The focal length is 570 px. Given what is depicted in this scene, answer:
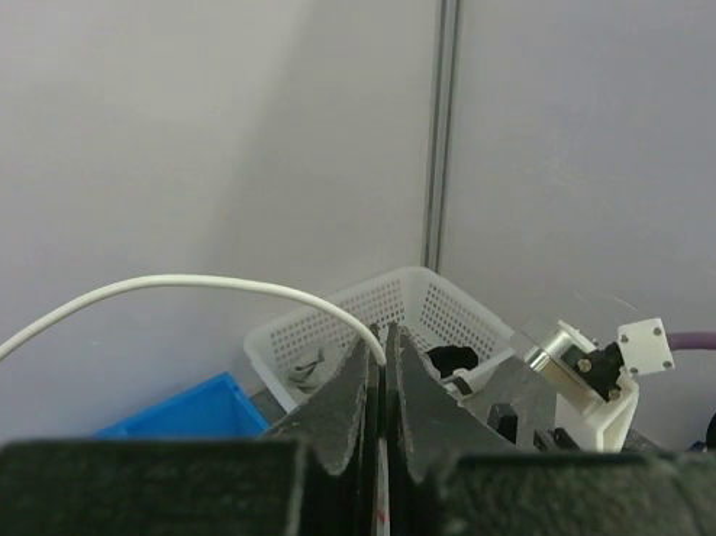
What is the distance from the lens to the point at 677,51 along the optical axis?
628mm

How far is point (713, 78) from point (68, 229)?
2.405ft

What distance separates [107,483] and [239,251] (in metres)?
0.772

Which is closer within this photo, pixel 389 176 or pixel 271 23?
pixel 271 23

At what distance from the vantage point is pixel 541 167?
827mm

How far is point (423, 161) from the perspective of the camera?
3.145 feet

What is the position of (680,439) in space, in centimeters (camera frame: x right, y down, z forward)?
(47.1, 25.1, 79.7)

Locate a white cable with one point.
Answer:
[180, 283]

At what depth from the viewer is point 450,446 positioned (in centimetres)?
7.6

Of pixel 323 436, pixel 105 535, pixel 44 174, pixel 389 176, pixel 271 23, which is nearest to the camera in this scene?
pixel 105 535

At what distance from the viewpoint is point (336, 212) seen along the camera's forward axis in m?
0.879

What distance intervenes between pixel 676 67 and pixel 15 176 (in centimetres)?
72.4

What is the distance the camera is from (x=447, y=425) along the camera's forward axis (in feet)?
0.268

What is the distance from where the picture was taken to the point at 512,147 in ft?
2.799

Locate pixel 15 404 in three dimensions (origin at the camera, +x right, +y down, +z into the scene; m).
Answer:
(-0.395, 0.158, 0.672)

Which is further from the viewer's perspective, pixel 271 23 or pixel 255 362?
pixel 255 362

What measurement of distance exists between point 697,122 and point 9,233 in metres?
0.766

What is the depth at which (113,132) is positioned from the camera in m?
0.617
